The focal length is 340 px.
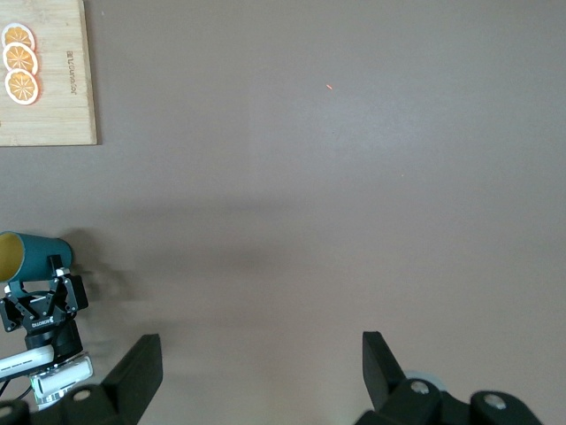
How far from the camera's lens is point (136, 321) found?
66.3 centimetres

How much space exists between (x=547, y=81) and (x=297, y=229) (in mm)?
480

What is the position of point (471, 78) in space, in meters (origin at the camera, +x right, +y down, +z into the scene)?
(0.308, -0.224, 0.560)

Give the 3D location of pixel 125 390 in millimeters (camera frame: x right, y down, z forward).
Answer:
(-55, 61, 116)

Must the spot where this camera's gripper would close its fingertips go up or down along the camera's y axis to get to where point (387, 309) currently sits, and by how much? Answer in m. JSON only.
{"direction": "down", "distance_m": 0.117}

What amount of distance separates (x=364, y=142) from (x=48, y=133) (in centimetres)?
55.3

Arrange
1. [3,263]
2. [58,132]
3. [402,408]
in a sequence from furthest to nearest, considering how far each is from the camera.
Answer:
[58,132] > [3,263] > [402,408]

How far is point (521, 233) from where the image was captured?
59.6 cm

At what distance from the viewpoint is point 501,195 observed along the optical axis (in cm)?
58.8

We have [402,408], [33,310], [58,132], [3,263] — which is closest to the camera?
[402,408]

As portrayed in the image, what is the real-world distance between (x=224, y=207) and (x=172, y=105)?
19.8cm

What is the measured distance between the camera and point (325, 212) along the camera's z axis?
60.9 centimetres

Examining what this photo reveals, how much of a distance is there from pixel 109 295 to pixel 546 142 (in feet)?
2.726

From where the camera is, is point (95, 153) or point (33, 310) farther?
point (95, 153)

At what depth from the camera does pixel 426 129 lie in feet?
1.894

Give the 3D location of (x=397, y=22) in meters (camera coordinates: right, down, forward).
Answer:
(0.183, -0.312, 0.553)

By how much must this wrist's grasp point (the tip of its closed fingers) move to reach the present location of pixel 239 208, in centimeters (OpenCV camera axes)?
(-7.2, -6.9, 45.2)

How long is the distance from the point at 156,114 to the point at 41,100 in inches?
7.73

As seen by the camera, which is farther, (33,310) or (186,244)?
(186,244)

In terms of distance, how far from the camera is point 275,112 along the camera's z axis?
58.6cm

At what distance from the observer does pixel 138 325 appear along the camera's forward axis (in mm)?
664

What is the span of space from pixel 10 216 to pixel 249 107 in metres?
0.499

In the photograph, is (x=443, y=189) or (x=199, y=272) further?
(x=199, y=272)

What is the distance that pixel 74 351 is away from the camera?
528 millimetres

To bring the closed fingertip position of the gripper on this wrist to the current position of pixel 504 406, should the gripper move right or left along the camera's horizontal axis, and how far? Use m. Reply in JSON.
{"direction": "right", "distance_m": 0.070}

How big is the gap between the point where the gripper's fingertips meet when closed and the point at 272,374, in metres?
0.562

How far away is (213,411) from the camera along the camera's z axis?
26.97 inches
